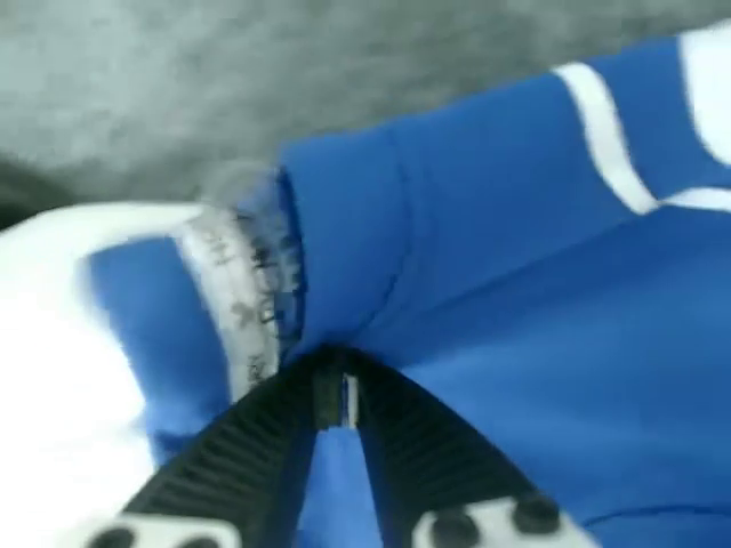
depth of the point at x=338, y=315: 4 in
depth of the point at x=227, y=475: 4 in
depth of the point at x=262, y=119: 4 in
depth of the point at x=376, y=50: 4 in
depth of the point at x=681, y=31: 4 in
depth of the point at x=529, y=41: 4 in
